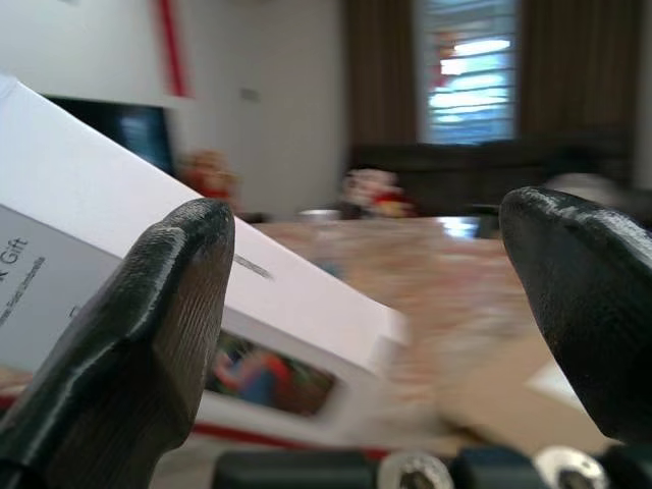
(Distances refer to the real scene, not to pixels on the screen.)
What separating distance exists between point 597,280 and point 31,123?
18.6cm

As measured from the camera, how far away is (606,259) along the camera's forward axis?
0.065 m

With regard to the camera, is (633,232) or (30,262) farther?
(30,262)

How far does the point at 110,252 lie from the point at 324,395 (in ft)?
0.457

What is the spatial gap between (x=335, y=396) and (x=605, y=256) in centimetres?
19.6

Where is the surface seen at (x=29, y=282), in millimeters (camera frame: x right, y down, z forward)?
(-107, 15, 147)

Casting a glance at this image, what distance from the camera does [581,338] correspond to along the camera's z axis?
7.2 cm

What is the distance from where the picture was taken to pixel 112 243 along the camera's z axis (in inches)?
6.24

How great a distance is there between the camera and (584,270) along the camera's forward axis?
0.228 ft

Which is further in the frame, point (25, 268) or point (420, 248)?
point (420, 248)

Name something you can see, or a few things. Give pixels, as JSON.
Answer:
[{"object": "box", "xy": [122, 233]}]

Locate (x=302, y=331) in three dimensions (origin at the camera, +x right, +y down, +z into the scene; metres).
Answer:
(-0.013, 0.049, 0.220)

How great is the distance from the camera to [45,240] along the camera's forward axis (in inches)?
5.74

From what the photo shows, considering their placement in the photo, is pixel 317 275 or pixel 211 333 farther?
pixel 317 275

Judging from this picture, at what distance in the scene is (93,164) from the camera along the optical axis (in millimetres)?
167

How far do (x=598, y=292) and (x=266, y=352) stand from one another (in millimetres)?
171

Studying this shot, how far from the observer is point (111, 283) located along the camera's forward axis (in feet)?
0.205

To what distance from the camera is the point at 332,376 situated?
23.1 centimetres
